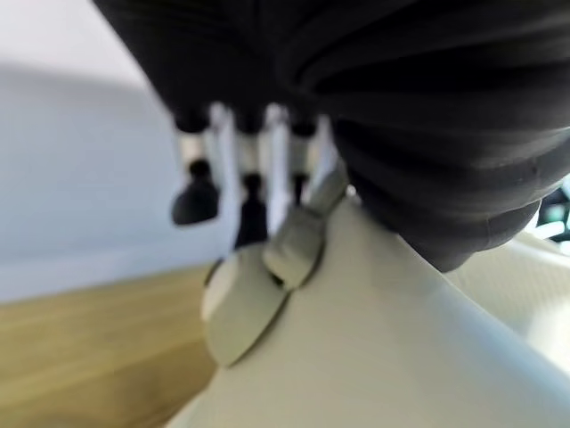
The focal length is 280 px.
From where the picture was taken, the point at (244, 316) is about 10.0 centimetres away.
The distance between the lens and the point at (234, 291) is 10.2 centimetres.
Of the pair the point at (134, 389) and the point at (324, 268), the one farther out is the point at (134, 389).
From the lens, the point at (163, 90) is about 9.1 centimetres away.
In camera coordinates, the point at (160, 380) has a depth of 18.6 centimetres.
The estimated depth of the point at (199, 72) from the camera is 8.5 centimetres.
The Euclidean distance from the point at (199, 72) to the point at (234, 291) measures 7.3 centimetres.
